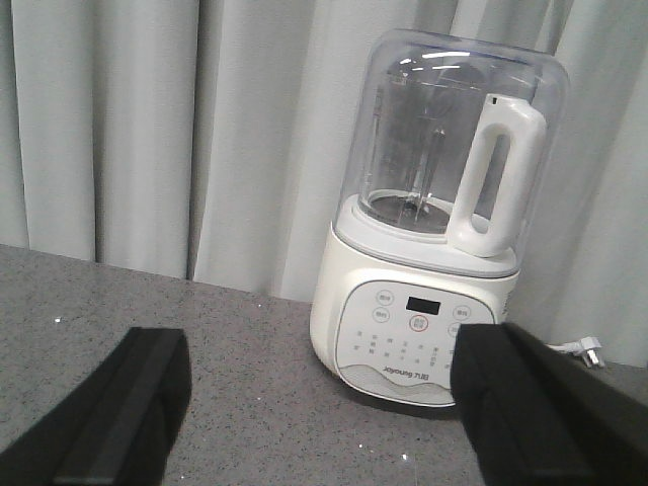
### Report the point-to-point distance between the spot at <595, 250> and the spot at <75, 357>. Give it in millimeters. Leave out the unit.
626

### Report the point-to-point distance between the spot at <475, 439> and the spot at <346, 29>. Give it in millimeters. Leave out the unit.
542

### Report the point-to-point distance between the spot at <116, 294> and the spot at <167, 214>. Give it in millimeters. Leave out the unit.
119

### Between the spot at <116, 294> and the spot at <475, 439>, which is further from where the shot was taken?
spot at <116, 294>

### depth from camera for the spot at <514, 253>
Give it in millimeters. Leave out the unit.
489

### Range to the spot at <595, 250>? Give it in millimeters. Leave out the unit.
651

